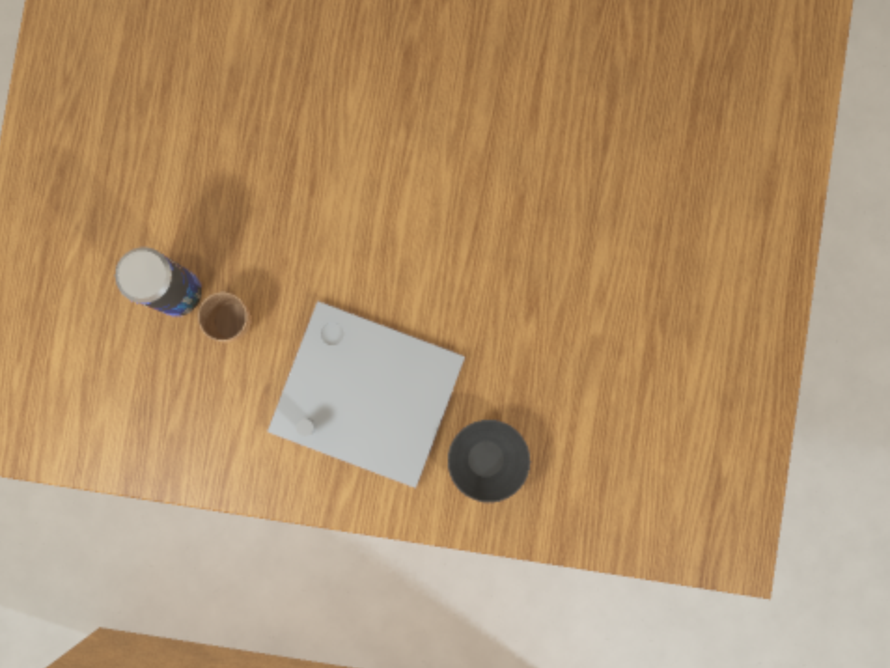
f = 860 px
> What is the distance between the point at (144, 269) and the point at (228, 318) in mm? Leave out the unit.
145
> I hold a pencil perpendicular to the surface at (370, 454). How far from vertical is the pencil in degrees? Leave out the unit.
0
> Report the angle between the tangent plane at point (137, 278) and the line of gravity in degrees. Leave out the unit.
90
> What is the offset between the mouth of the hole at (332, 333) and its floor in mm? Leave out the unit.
5
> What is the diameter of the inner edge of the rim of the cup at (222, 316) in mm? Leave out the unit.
48
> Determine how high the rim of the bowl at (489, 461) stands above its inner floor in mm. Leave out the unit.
31
